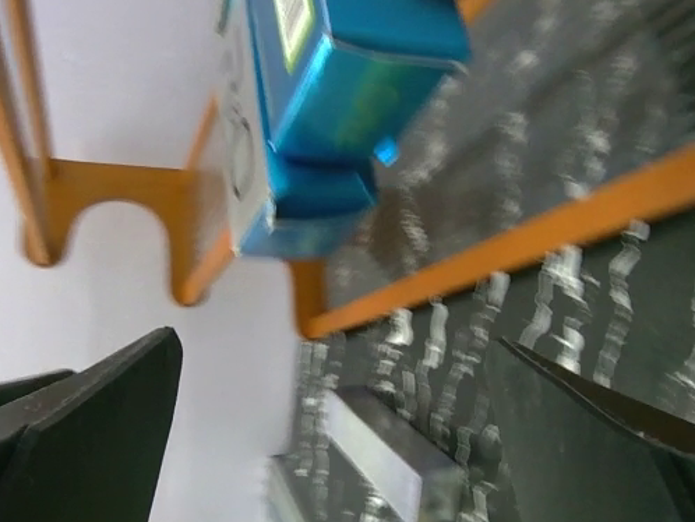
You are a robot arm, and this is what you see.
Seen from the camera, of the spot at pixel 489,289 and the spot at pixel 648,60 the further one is the spot at pixel 489,289.
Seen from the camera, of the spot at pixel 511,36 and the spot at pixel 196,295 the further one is the spot at pixel 196,295.
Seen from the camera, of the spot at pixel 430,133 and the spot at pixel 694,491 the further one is the spot at pixel 430,133.
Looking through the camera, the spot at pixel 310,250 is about twenty centimetres away.
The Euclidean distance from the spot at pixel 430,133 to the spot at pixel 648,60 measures nineteen centimetres.
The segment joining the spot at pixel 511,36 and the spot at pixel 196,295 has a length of thirty-five centimetres.
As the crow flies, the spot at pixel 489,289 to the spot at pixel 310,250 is twenty-one centimetres.
